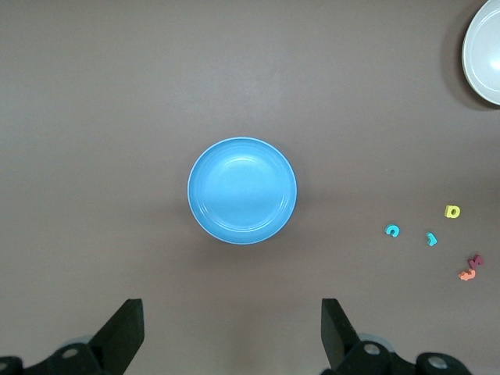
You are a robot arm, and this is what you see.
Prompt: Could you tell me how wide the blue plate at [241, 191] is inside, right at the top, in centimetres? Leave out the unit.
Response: 18.5

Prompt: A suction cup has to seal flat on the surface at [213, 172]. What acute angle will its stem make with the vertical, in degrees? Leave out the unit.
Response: 7

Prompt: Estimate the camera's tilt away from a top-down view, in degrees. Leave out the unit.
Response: 9

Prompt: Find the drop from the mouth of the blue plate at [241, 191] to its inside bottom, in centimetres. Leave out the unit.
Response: 1.7

